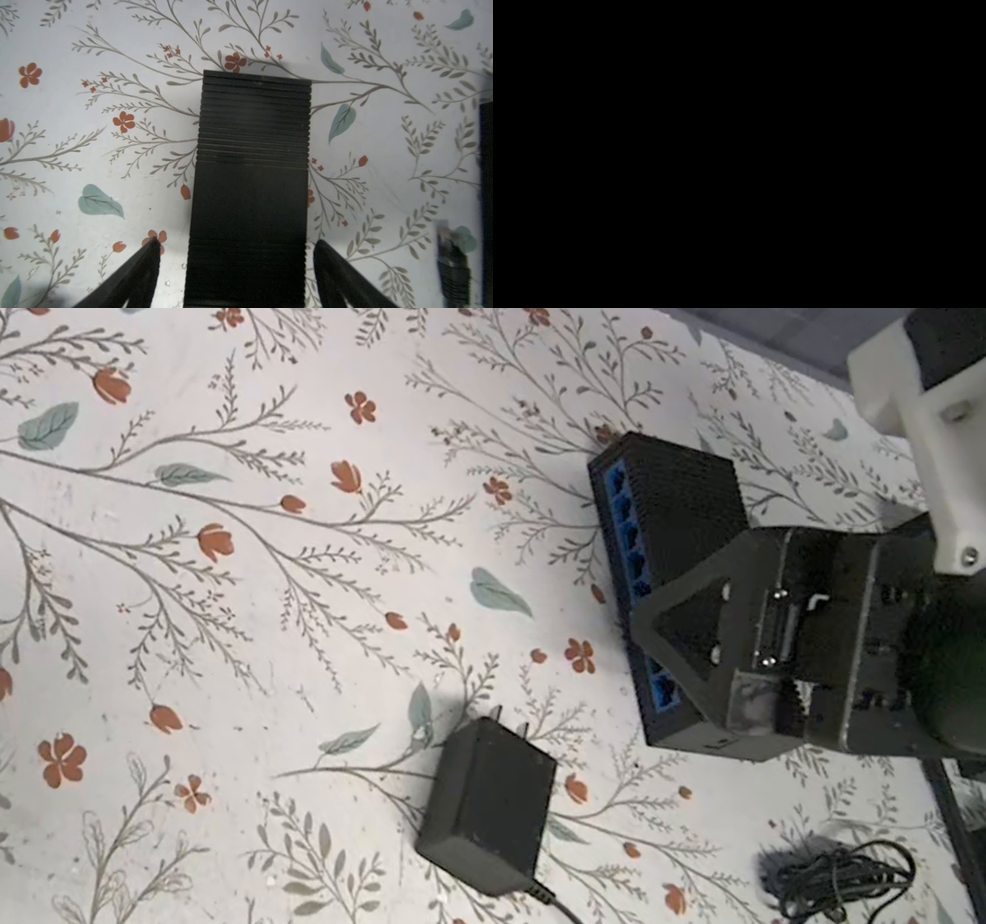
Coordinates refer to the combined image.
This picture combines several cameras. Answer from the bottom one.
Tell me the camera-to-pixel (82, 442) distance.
11.9 inches
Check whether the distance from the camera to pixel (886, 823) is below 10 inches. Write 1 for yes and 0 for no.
0
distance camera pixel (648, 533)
17.2 inches
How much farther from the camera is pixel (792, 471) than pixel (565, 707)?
7.4 inches
